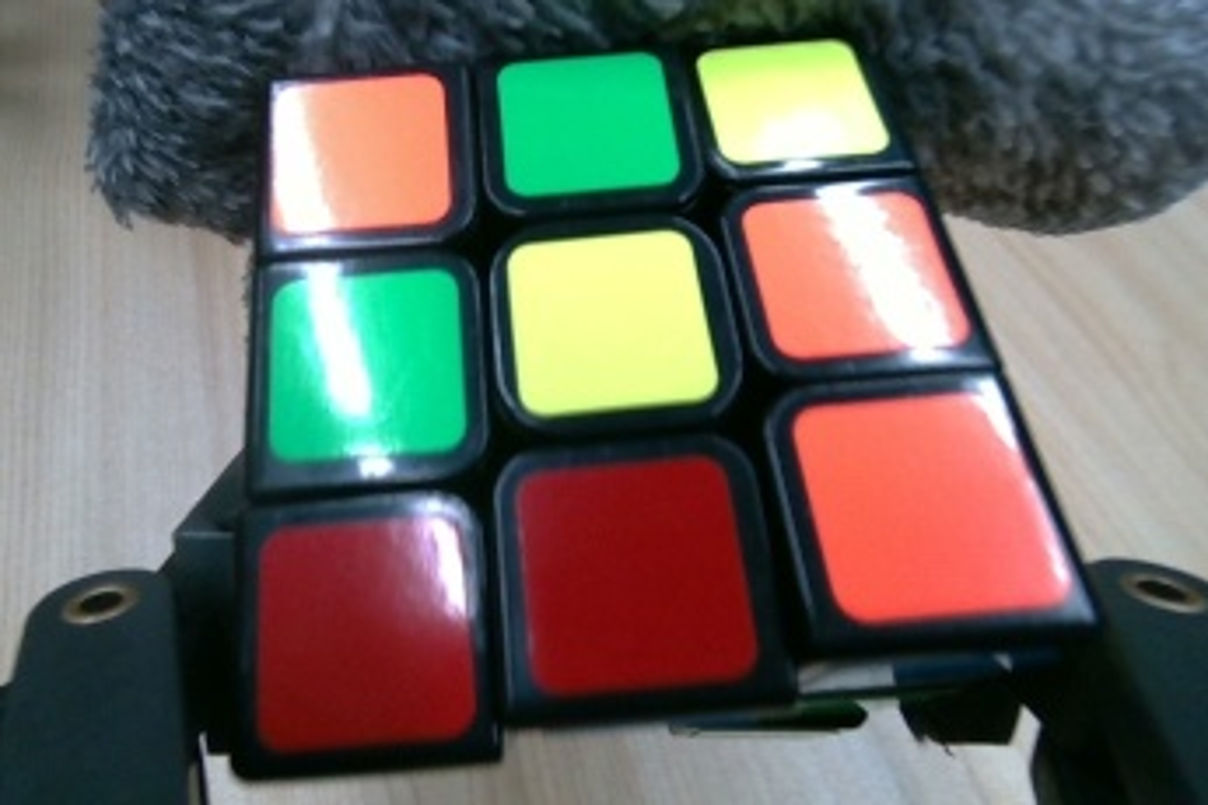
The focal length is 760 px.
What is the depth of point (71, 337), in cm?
20.6
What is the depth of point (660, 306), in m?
0.071
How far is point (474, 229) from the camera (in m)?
0.077
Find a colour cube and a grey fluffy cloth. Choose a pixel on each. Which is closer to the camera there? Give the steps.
Colour cube: at (649, 488), depth ≈ 6.6 cm
Grey fluffy cloth: at (1073, 71), depth ≈ 8.8 cm
Compare the depths: 6.6 < 8.8
Closer to the camera: colour cube
